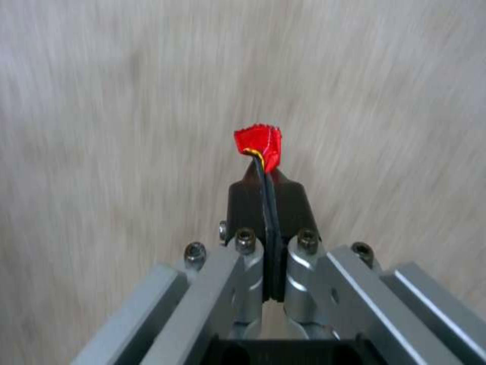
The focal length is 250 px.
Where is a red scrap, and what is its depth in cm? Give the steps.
Pixel: (259, 143)
Endpoints: (237, 148), (281, 149)
Size in the image = sqrt((281 - 237)**2 + (149 - 148)**2) = 44 px
True size ~ 2.4 cm
Depth = focal length * true size / size in the image = 250 * 2.4 / 44 = 13.6 cm
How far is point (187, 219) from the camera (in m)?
0.156
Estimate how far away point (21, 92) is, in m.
0.183
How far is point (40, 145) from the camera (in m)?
0.170
